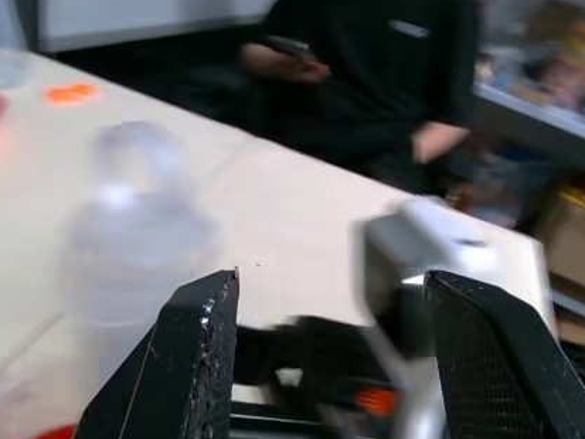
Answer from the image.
> Check whether point (x=329, y=432) lies at a greater depth than point (x=102, y=99).
no
> For this image, determine the depth of point (x=293, y=418). In mm, please. No need to be exact.
184 mm
> How far from point (x=220, y=186) is point (x=405, y=388) (mm)? No need to be exact.
456 mm
> For this image, is point (x=220, y=186) less than 300 mm away from the camera?
no
